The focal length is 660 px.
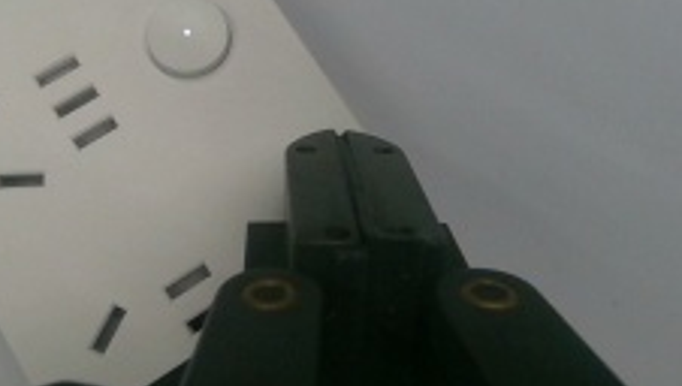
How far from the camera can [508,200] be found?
0.150 metres

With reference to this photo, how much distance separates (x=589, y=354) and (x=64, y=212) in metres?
0.078

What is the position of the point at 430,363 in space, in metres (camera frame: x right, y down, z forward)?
(0.009, 0.019, 0.075)

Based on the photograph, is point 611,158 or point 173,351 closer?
point 173,351

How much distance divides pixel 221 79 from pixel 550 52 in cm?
8.6

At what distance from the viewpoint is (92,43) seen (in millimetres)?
107

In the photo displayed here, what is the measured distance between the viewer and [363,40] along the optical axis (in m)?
0.150

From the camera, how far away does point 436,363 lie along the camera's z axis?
7.4cm

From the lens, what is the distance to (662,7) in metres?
0.167

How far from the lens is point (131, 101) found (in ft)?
0.351

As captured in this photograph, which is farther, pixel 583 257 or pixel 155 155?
pixel 583 257

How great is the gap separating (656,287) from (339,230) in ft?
0.344

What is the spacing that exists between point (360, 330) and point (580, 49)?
0.112m

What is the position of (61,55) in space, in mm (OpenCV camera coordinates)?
(-48, -23, 106)

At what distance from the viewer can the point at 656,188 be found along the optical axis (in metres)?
0.158

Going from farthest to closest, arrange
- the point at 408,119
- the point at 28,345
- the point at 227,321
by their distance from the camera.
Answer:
the point at 408,119 → the point at 28,345 → the point at 227,321

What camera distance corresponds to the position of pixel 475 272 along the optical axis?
77 mm

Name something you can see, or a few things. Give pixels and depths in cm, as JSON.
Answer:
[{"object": "power strip", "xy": [1, 13], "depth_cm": 10.5}]
